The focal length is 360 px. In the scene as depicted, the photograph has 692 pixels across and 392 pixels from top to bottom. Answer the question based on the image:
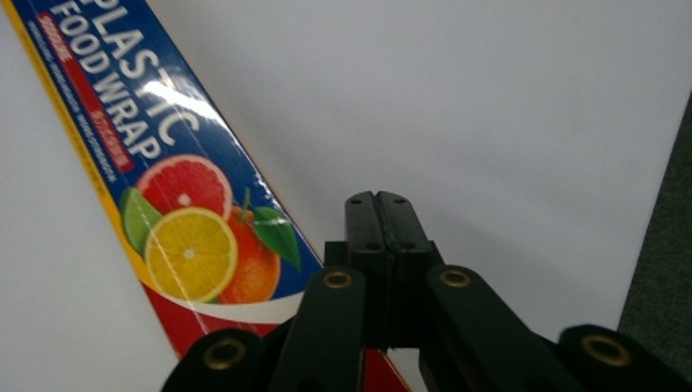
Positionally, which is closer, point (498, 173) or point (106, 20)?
point (106, 20)

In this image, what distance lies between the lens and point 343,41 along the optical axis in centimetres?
20.7

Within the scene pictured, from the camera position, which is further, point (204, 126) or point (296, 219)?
point (296, 219)

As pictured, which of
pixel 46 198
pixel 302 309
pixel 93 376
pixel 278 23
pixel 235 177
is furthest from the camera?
pixel 278 23

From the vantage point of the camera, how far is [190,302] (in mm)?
117

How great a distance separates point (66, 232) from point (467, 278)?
0.194 meters

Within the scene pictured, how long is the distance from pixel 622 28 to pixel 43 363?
1.131 ft

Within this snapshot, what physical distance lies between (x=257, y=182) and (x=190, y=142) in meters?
0.031

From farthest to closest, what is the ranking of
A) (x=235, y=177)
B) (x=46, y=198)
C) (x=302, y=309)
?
(x=46, y=198), (x=235, y=177), (x=302, y=309)

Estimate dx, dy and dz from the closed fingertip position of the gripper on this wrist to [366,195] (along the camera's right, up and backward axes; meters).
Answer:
(-0.002, 0.007, 0.003)

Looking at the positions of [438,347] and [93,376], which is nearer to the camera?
[438,347]

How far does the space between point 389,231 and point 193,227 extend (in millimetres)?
76

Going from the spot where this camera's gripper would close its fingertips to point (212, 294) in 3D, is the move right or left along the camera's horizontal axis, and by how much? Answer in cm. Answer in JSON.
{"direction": "left", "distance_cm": 5.3}

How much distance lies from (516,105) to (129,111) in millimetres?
184

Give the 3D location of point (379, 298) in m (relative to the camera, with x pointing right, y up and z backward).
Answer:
(0.007, -0.022, -0.076)

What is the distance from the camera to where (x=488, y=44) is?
0.202 meters

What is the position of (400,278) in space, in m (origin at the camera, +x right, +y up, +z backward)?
(0.012, -0.018, -0.075)

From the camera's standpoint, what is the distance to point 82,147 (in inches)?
5.30

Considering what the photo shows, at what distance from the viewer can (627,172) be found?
176 millimetres

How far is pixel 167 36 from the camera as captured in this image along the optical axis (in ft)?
0.479

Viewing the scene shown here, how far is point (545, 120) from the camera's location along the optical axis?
18.6cm

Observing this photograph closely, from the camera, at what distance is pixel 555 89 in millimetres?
192

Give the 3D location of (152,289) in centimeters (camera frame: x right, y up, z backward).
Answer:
(-6.5, -3.2, -11.9)

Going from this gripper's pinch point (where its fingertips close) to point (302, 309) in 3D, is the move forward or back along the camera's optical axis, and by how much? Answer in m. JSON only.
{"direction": "back", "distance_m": 0.052}

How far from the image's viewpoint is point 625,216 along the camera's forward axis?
6.67 inches

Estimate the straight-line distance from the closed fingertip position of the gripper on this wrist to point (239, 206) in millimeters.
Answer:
49

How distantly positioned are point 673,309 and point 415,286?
1.034 meters
